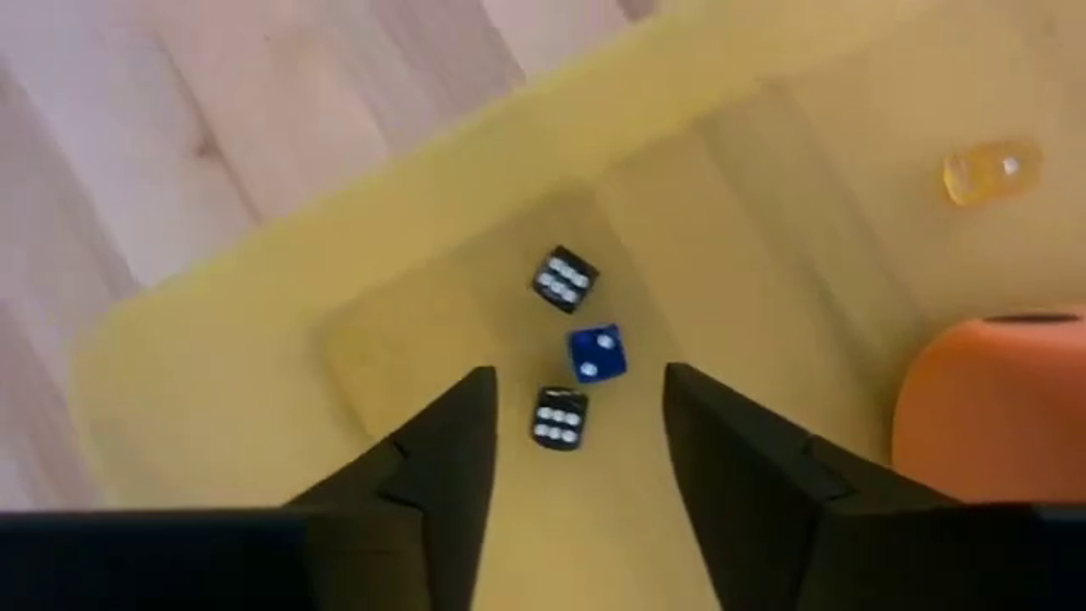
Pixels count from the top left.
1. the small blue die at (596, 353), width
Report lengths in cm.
1.4 centimetres
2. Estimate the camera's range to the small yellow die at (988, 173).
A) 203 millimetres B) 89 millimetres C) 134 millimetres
C) 134 millimetres
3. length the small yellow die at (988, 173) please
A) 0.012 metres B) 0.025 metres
B) 0.025 metres
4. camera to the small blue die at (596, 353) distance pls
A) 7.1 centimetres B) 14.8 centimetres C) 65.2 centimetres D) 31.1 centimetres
B) 14.8 centimetres
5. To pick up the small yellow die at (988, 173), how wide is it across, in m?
0.014 metres
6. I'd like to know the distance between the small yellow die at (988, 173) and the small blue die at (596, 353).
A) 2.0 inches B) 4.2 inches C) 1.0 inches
B) 4.2 inches
